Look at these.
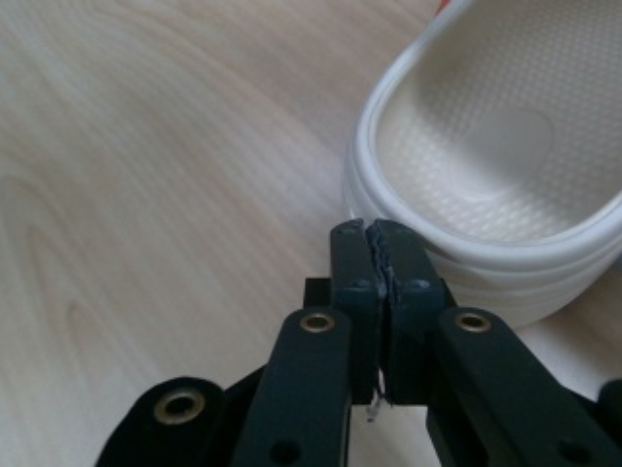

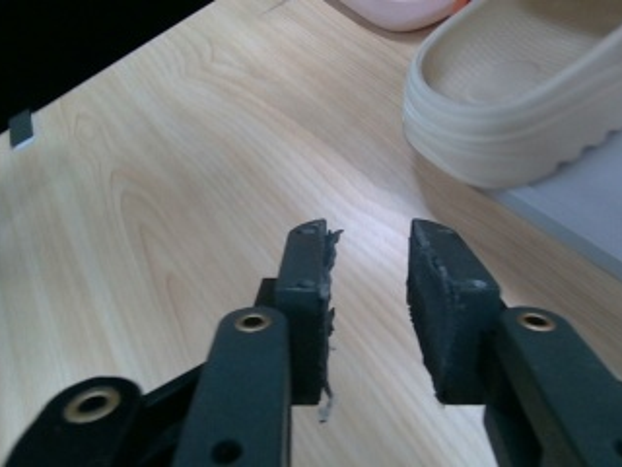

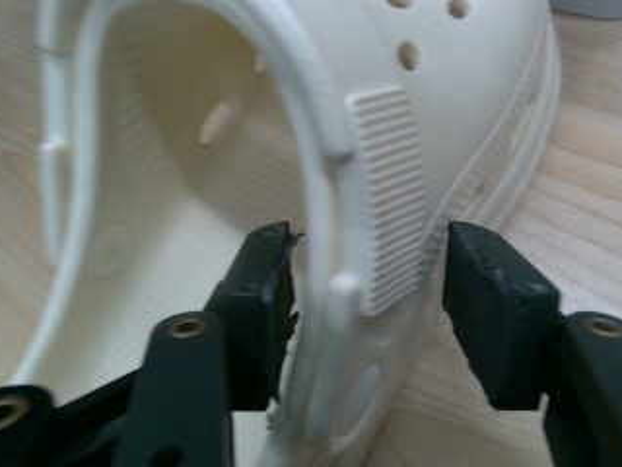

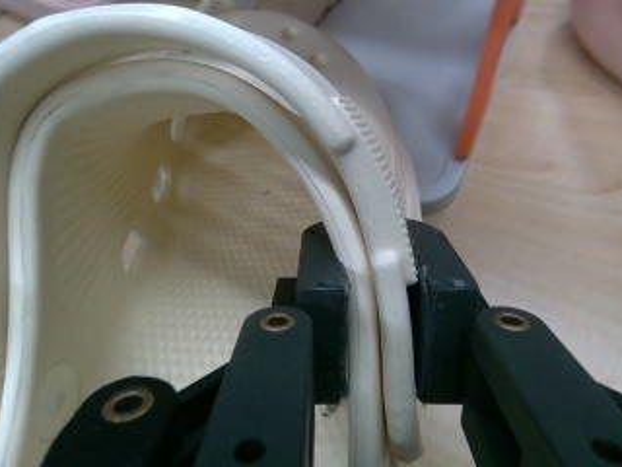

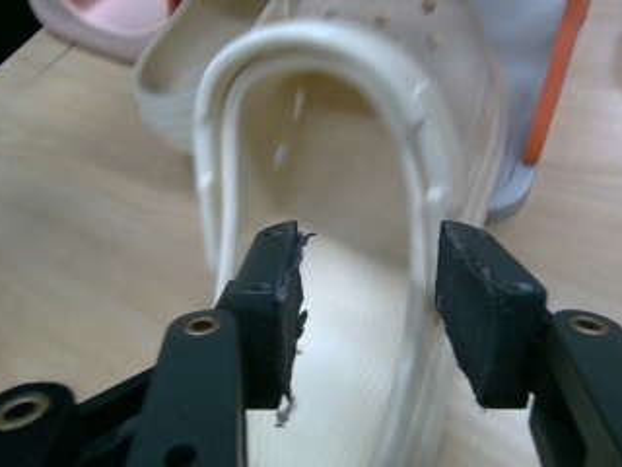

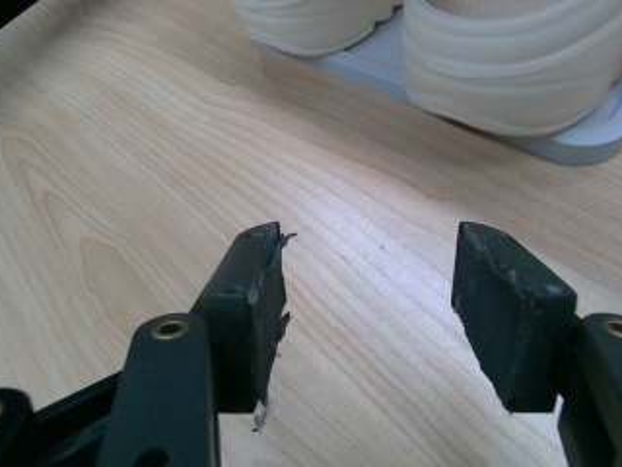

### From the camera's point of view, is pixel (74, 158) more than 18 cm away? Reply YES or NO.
YES

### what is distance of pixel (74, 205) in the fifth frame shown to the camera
approx. 30.0 cm

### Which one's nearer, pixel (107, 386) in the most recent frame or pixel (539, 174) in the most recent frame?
pixel (107, 386) in the most recent frame

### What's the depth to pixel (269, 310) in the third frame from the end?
approx. 7.6 cm

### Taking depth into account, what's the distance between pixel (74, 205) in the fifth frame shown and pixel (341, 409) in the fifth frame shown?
approx. 23.3 cm

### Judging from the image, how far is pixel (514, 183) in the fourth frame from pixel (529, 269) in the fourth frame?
approx. 4.8 cm

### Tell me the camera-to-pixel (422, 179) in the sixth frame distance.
approx. 19.2 cm

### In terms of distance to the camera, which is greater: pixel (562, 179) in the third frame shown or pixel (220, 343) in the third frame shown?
pixel (562, 179) in the third frame shown

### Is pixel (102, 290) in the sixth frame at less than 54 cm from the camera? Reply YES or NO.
YES

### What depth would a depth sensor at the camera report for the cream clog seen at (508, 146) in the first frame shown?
approx. 14.9 cm

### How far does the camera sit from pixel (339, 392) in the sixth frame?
approx. 15.8 cm

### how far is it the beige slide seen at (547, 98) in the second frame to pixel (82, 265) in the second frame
approx. 27.7 cm

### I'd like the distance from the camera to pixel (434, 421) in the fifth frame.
approx. 15.8 cm

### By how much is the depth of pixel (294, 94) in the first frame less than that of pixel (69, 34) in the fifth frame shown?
21.2 cm

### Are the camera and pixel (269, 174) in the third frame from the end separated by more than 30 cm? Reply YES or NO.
NO

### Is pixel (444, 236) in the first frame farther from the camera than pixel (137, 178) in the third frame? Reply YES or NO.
NO

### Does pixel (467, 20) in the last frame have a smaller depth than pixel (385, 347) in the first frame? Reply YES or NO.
NO

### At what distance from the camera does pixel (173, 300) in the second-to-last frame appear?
approx. 23.4 cm

